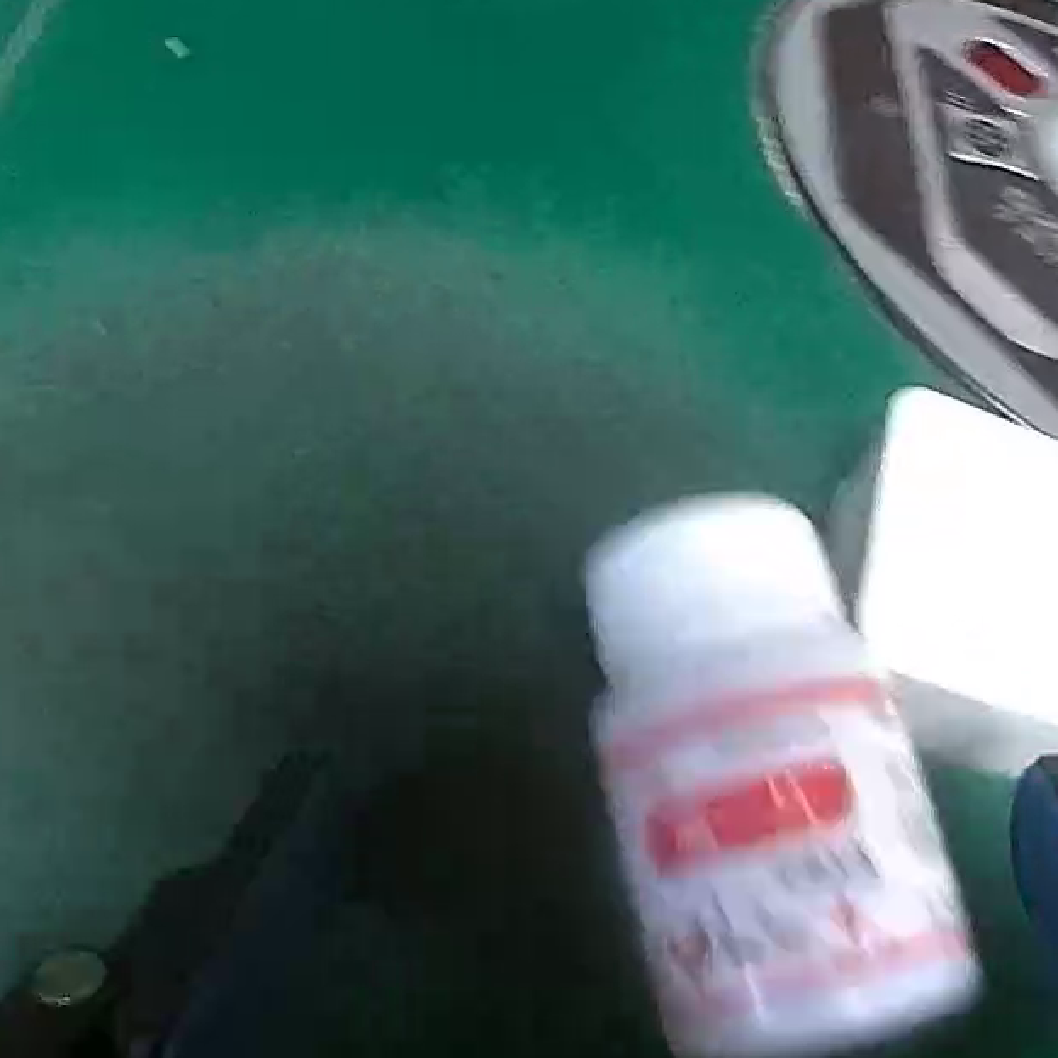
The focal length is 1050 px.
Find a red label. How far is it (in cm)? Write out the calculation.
Position in the image: (802, 797)
Endpoints: (647, 843), (850, 784)
Size in pixels = √((850 - 647)² + (843 - 784)²) = 211 px
True size ≈ 1.9 cm
Distance = focal length × true size / size in pixels = 1050 × 1.9 / 211 = 9.5 cm
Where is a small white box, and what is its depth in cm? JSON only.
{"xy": [1019, 583], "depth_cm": 13.7}
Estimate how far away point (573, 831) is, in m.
0.129
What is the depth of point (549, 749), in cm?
13.4
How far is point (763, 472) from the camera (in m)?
0.165
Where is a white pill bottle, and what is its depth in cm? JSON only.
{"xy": [802, 928], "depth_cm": 8.4}
